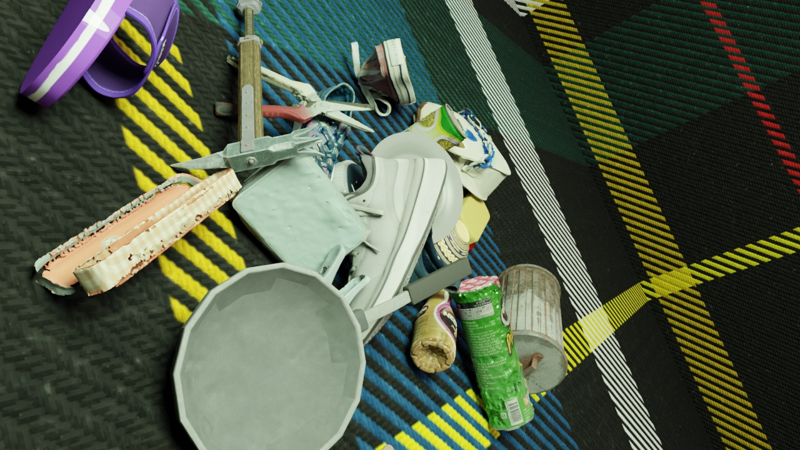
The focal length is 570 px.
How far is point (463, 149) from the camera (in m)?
1.048
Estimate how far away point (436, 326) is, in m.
0.778
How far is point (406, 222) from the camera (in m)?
0.740
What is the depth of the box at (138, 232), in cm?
47.3
